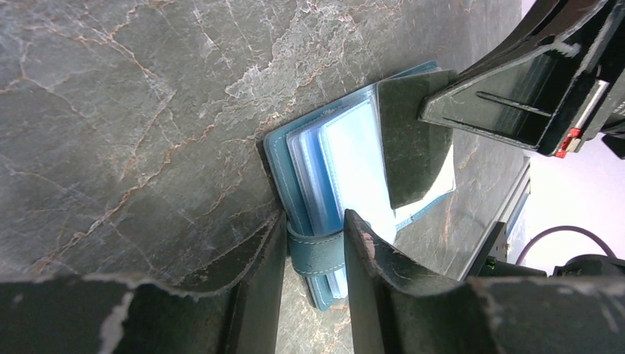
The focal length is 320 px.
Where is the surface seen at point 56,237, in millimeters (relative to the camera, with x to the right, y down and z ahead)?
(-76, 17, 92)

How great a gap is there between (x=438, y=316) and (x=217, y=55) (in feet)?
0.39

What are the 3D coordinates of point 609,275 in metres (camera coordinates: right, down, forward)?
(0.281, 0.094, 0.304)

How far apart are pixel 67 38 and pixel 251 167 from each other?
0.07 m

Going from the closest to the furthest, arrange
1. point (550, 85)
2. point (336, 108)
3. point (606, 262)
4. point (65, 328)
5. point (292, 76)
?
point (65, 328), point (292, 76), point (336, 108), point (550, 85), point (606, 262)

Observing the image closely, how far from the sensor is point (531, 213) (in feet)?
2.02

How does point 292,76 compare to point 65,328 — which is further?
point 292,76

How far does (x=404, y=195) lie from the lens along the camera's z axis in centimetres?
21.2

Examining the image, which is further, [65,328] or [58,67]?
[58,67]

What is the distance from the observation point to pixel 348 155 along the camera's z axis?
0.543 ft

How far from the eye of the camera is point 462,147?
32.5cm

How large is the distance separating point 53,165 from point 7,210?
0.01 metres

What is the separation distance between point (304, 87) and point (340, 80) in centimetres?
2.9

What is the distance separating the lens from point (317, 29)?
162mm

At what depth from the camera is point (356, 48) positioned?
0.611ft

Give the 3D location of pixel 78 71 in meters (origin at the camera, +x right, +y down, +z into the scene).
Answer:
(-0.070, -0.031, 0.093)

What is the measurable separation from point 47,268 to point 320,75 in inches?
5.32

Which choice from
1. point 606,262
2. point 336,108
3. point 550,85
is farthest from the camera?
point 606,262

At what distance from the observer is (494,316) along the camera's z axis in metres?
0.03

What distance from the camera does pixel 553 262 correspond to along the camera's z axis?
0.62 m

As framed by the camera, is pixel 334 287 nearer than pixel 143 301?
No

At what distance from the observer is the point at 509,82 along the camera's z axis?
200mm

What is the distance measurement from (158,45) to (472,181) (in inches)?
13.44
